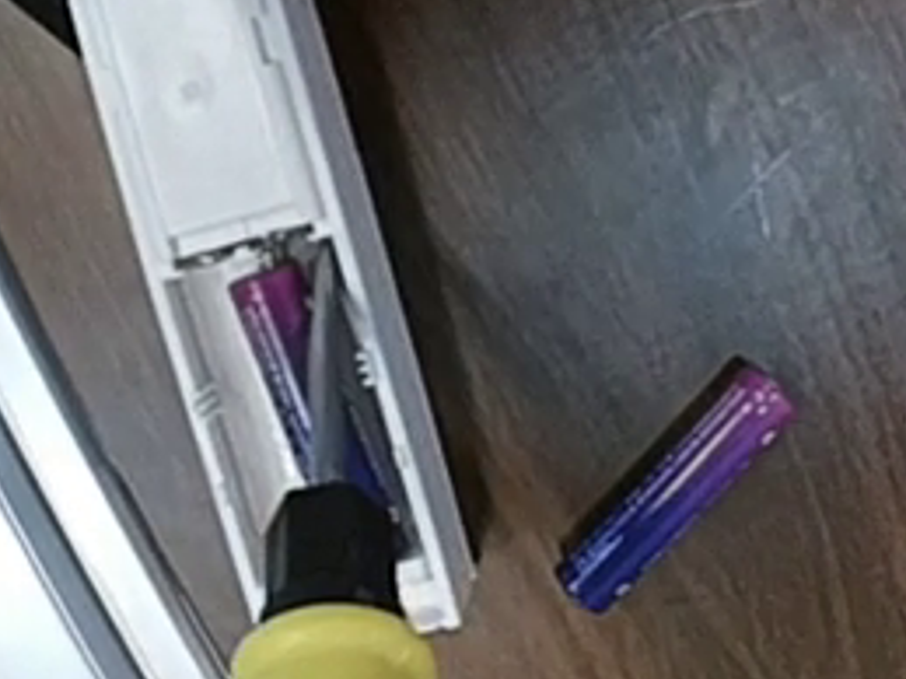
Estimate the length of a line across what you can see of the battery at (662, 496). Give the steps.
Actual span ≈ 4.2 cm
Opposite edges: (572, 592), (772, 381)
Apparent span = √((772 − 572)² + (592 − 381)²) = 291 px
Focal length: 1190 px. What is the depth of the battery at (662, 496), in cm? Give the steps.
Depth = focal length × actual span / apparent span = 1190 × 4.2 / 291 = 17.2 cm
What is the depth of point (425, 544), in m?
0.157
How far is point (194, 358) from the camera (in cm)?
16.1
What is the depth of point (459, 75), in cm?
17.0
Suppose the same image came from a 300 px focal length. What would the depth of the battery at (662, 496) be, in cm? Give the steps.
Depth = focal length × actual span / apparent span = 300 × 4.2 / 291 = 4.3 cm
